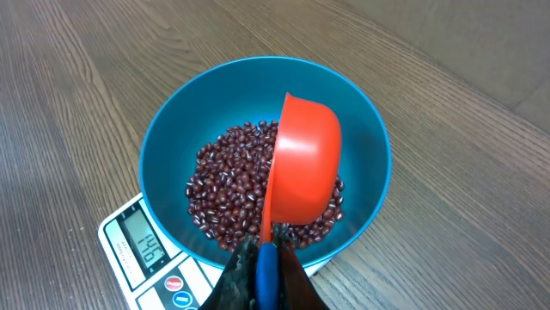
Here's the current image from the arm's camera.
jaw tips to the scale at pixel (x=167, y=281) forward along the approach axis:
3.5 inches.
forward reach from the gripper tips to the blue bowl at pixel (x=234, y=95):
7.0 inches.
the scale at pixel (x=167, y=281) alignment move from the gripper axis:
3.4 inches left / 4.6 inches down.
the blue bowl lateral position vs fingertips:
1.4 inches left.
